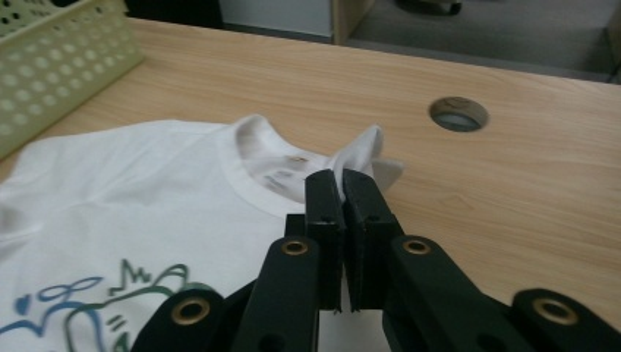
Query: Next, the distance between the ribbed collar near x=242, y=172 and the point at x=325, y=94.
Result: Straight line: 11.9 centimetres.
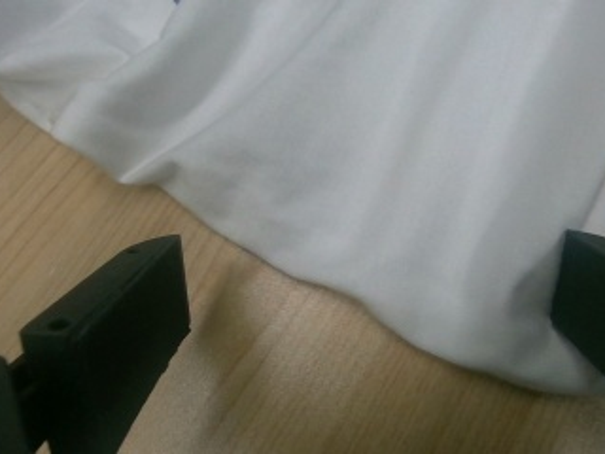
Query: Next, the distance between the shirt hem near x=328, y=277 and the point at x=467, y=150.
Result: Straight line: 5.3 centimetres.
